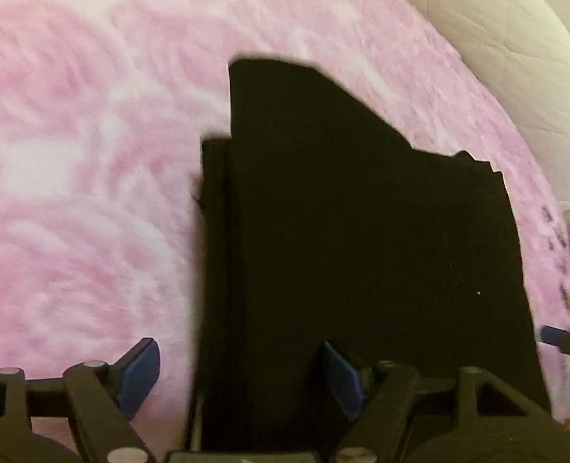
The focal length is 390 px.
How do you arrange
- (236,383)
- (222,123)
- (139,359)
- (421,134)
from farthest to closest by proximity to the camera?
1. (421,134)
2. (222,123)
3. (236,383)
4. (139,359)

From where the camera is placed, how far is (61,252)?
148 millimetres

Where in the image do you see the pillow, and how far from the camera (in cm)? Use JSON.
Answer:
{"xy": [485, 23], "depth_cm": 61.7}

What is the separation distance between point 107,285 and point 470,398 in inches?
5.68

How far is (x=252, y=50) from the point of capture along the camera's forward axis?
0.948 ft

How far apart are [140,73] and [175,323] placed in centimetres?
15.1

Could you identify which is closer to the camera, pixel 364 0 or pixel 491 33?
pixel 364 0

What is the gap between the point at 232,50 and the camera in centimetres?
27.3

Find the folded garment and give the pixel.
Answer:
(364, 253)

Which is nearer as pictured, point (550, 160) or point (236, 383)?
point (236, 383)

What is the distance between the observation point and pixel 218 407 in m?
0.149

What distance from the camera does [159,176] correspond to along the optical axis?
194 mm

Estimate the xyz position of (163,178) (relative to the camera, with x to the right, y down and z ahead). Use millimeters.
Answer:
(-63, -28, 195)

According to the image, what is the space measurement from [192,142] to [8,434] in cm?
18.6

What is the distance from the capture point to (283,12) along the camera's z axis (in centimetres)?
34.7

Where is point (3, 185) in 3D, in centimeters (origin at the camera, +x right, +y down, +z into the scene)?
(-12.5, -2.3, 14.1)

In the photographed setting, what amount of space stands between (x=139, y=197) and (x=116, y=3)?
16.0 cm

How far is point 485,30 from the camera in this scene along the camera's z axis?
2.047 ft

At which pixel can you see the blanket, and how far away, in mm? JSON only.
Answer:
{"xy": [15, 154], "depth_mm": 149}

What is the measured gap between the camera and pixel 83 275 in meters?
0.150
